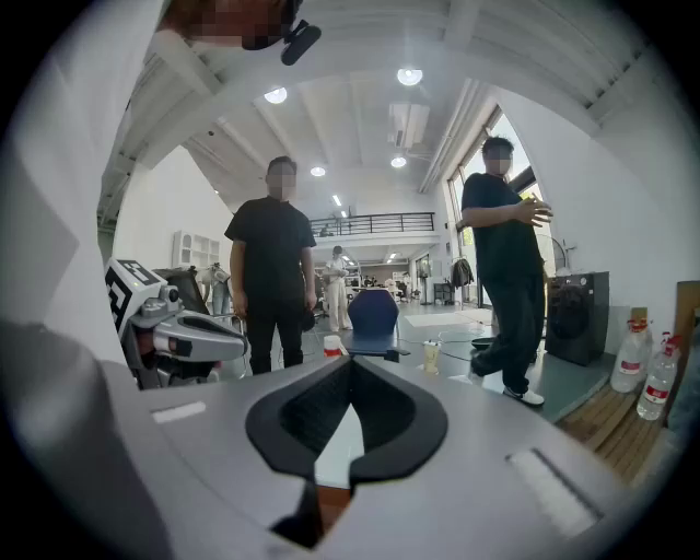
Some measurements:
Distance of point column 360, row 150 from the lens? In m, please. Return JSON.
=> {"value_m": 5.21}
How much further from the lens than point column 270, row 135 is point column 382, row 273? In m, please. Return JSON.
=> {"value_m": 4.50}
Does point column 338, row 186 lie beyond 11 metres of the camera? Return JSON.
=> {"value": false}
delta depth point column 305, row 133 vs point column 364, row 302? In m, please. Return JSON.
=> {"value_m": 3.07}
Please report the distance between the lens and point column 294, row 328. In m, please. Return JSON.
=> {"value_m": 0.99}
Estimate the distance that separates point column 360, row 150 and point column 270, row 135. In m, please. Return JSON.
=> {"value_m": 3.26}
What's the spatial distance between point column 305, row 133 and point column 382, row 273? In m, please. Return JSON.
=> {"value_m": 7.21}
